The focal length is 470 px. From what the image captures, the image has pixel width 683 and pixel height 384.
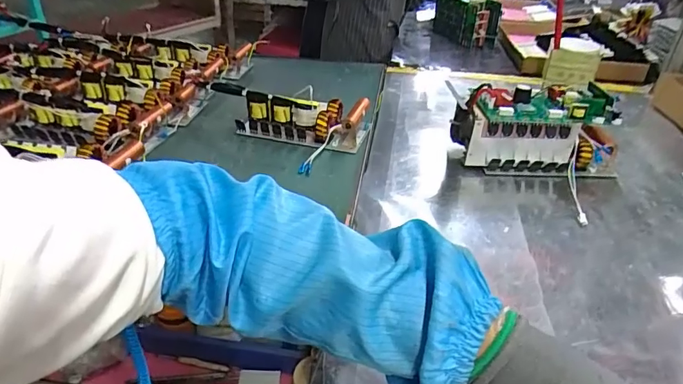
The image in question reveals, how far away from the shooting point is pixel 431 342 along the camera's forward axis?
27.4 centimetres

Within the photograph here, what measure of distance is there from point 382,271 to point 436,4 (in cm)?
159.8

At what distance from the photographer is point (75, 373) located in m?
0.84

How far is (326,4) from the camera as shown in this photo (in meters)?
1.39

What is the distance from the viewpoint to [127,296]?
0.859ft

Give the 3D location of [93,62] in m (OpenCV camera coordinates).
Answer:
(-0.537, -0.279, 1.015)

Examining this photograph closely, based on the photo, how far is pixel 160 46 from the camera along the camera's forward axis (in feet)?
3.74

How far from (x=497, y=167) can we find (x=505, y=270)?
249 mm

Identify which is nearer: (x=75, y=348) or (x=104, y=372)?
(x=75, y=348)

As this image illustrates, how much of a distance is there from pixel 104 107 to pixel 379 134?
1.641ft

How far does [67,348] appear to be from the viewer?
256mm

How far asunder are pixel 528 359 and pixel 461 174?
529 millimetres

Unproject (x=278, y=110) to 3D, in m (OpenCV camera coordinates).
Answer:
(-0.116, -0.150, 0.863)

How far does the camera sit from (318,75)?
118.9 centimetres

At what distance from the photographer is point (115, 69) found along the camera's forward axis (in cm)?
101.9

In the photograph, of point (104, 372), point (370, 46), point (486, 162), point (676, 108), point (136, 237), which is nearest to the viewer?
point (136, 237)

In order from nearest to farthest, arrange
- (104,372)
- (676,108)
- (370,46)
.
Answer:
(104,372)
(676,108)
(370,46)

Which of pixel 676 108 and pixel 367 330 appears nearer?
pixel 367 330

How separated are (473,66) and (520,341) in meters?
1.16

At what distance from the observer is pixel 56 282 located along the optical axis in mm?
223

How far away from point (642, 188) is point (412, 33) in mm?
1001

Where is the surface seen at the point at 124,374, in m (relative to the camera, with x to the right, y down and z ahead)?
(-0.395, 0.331, 0.853)

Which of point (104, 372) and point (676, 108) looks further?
point (676, 108)
